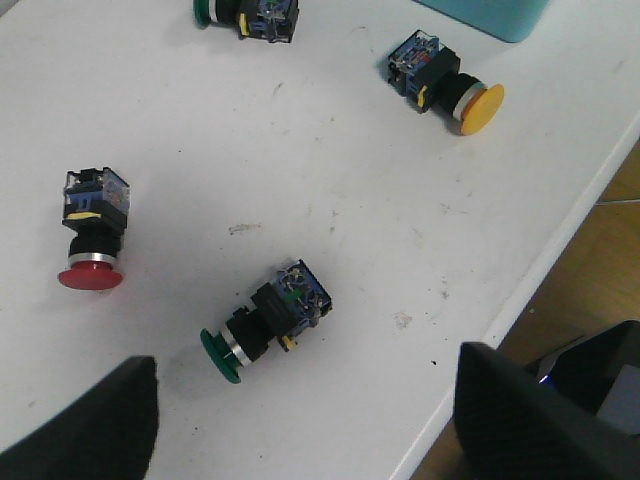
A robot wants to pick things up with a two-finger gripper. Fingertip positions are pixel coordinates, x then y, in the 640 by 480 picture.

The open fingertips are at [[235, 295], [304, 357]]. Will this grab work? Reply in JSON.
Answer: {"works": true}

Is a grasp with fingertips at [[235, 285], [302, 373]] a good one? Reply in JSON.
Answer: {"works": true}

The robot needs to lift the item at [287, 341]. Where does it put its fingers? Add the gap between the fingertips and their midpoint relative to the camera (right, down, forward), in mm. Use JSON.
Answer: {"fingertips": [[243, 285], [303, 364]], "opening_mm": 61, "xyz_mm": [-29, 65, 301]}

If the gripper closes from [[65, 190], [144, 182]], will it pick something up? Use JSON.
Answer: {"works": true}

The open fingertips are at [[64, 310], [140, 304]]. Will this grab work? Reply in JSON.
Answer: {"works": false, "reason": "slips"}

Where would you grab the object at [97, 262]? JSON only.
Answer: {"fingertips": [[68, 238], [140, 228]]}

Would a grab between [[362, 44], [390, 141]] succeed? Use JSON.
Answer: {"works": false, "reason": "slips"}

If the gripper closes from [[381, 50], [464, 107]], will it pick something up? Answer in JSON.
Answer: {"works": false, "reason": "finger_hits_object"}

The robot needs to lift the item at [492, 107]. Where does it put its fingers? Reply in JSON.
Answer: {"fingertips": [[408, 120], [466, 71]]}

